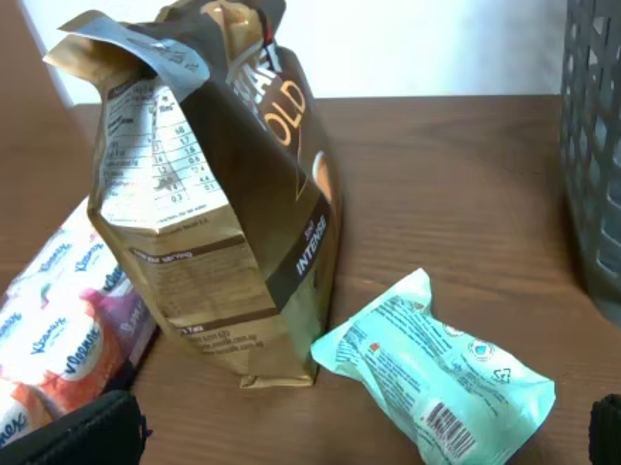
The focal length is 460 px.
Suppose the planner mirrors the frame horizontally. Which side, left or right, holds the barcode? left
If the image were rotated 180 degrees, which side would the barcode be on, left or right? left
